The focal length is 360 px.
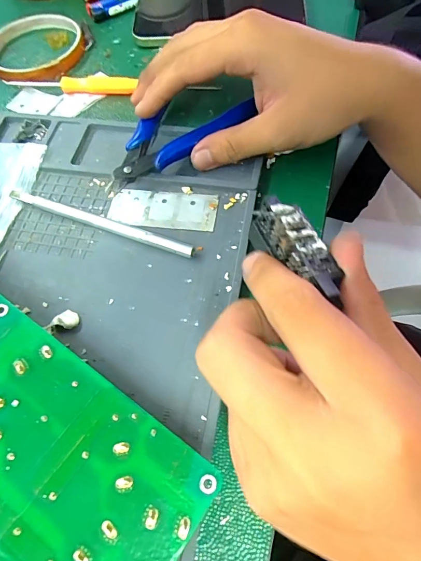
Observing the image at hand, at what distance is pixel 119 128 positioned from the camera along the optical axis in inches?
10.51

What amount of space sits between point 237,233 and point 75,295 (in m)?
0.10

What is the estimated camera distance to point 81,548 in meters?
0.13

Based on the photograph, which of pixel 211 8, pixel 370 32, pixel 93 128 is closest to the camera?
pixel 93 128

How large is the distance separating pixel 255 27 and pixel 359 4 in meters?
0.19

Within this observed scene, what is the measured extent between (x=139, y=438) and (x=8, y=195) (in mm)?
190

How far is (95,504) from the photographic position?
5.19 inches

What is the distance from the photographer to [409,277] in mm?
906

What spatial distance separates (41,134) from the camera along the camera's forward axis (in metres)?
0.27

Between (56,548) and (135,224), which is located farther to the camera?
(135,224)

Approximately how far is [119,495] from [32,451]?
38 millimetres

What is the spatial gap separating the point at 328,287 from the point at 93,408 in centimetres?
10.3

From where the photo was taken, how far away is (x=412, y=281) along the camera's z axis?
907mm

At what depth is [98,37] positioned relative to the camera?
1.070ft

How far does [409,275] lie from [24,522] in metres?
0.96

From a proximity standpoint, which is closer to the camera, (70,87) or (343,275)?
(343,275)

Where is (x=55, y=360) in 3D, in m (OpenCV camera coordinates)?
(-0.066, 0.034, 0.156)

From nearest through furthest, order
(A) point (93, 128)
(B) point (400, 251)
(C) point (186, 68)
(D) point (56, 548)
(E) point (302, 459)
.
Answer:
1. (E) point (302, 459)
2. (D) point (56, 548)
3. (C) point (186, 68)
4. (A) point (93, 128)
5. (B) point (400, 251)

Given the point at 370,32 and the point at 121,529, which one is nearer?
the point at 121,529

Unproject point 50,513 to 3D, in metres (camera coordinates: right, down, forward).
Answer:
(-0.057, 0.084, 0.131)

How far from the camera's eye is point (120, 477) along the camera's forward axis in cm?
13.6

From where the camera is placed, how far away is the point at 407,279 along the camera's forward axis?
909 millimetres

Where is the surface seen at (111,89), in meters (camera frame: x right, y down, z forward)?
(-0.077, -0.150, 0.286)
